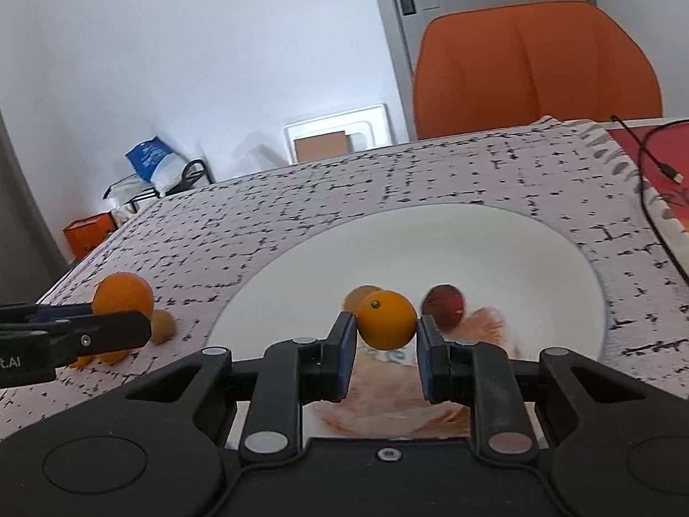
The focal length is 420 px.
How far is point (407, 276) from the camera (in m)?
0.265
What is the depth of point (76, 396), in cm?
22.9
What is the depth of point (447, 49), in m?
0.692
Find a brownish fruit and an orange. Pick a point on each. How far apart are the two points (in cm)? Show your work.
Brownish fruit: pixel (444, 302), depth ≈ 21.3 cm
Orange: pixel (122, 292), depth ≈ 17.8 cm
Difference in the image plane ≈ 16.4 cm
Depth difference = 21.3 - 17.8 = 3.5 cm
Straight-line distance = sqrt(difference in the image plane^2 + depth difference^2) = sqrt(16.4^2 + 3.5^2) = 16.8 cm
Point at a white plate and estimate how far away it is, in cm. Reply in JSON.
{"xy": [533, 294], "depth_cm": 21.2}
